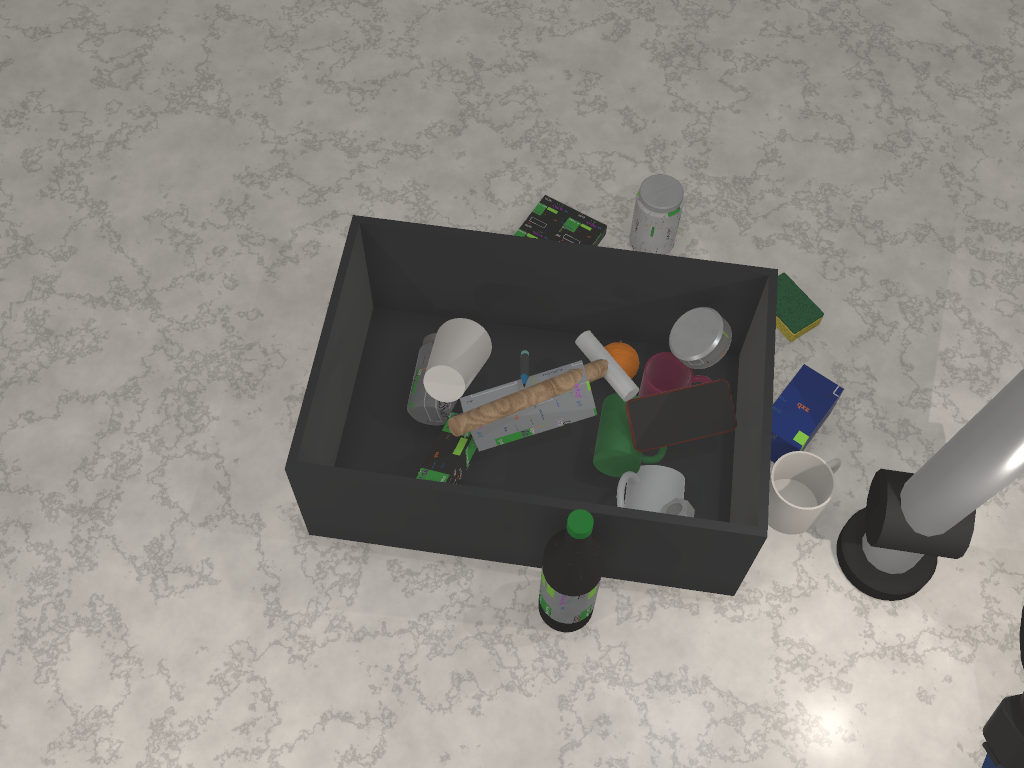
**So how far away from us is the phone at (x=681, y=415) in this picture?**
Close to 1.58 m.

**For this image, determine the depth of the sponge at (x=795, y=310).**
1.78 m from the camera.

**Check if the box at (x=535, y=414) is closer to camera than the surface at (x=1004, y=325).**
yes

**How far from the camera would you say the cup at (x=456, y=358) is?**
I'd estimate 1.55 m.

